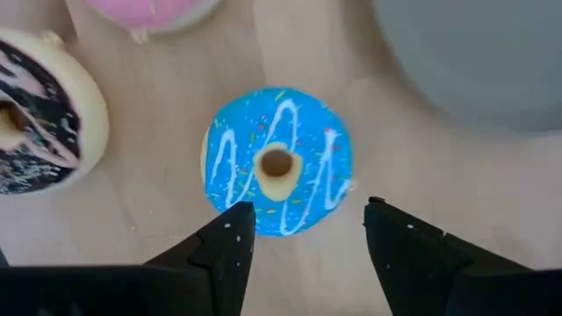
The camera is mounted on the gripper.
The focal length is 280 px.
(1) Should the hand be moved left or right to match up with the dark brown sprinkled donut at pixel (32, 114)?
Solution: left
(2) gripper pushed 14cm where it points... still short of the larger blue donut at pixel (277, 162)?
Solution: no
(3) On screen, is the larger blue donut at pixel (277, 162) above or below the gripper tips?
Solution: above
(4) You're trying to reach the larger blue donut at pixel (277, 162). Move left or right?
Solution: left
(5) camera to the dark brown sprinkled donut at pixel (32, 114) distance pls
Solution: roughly 14.1cm
